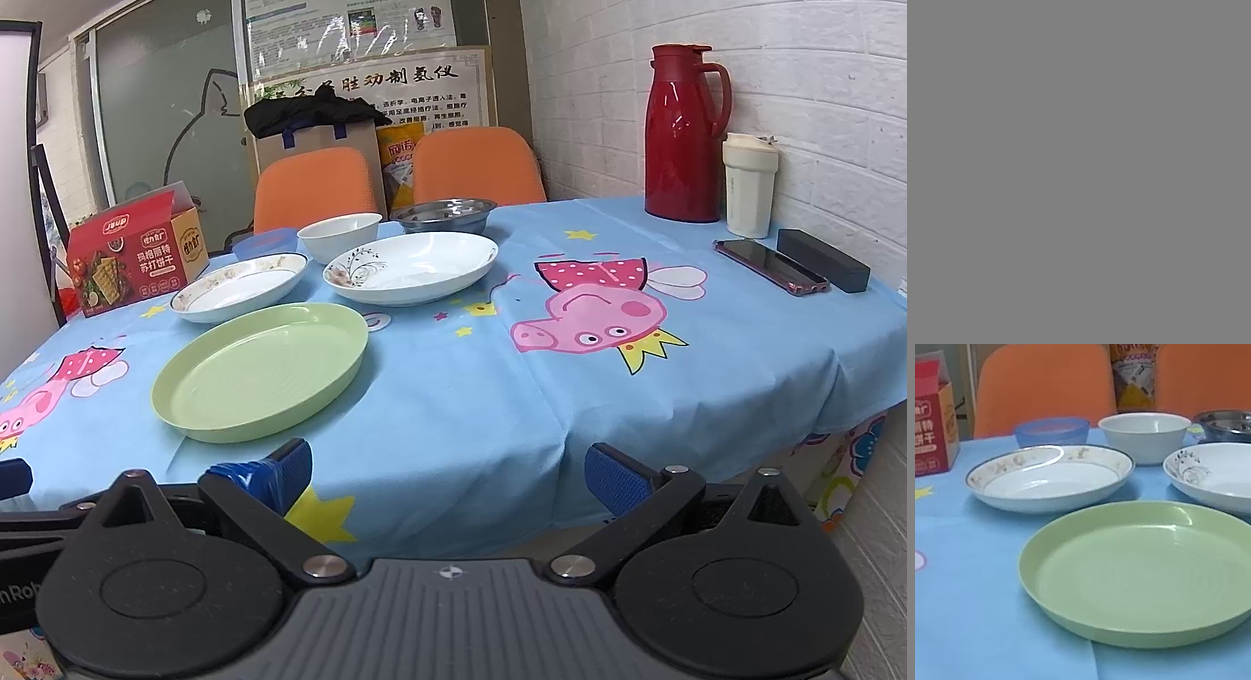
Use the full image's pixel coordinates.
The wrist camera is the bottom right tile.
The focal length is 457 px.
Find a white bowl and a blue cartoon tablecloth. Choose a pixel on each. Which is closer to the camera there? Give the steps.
White bowl: at (1144, 437), depth ≈ 50.4 cm
Blue cartoon tablecloth: at (948, 638), depth ≈ 27.1 cm
Compare the depths: 27.1 < 50.4
Closer to the camera: blue cartoon tablecloth
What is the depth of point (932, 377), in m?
0.518
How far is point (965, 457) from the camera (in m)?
0.625
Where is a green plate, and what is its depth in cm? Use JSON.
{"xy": [1150, 572], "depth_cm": 32.8}
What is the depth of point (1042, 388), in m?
1.058
